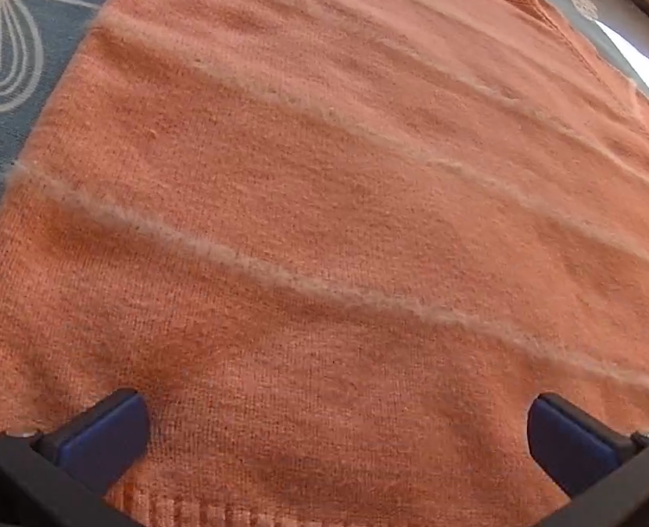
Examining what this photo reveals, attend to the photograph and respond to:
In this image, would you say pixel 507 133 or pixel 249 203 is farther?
pixel 507 133

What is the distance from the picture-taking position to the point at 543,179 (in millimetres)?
314

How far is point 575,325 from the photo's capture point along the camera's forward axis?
253 millimetres

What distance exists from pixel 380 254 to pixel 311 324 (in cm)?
4.5

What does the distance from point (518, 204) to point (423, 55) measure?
0.109m

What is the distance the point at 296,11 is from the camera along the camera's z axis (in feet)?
0.964

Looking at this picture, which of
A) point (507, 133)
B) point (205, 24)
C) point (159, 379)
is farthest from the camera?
point (507, 133)

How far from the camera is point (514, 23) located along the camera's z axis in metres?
0.447

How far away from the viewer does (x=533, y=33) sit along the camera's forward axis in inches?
17.90

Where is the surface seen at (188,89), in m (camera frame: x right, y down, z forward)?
(-0.054, -0.069, 0.220)

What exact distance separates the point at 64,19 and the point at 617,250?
31.3 centimetres

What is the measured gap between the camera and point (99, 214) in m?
0.172

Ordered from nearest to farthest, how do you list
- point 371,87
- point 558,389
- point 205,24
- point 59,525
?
point 59,525
point 558,389
point 205,24
point 371,87

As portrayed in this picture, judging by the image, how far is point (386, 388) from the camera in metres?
0.188

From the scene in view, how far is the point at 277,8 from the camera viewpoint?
288 mm

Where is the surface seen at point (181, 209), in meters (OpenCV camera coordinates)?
(-0.047, -0.018, 0.189)

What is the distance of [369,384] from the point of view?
18.7cm

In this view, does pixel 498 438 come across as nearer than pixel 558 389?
Yes

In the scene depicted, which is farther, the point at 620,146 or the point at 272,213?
the point at 620,146

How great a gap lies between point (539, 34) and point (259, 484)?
0.448 meters

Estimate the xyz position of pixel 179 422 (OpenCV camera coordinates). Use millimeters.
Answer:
(-40, 43, 152)

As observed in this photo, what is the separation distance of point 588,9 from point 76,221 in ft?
2.330

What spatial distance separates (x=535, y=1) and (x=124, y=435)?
0.533 m
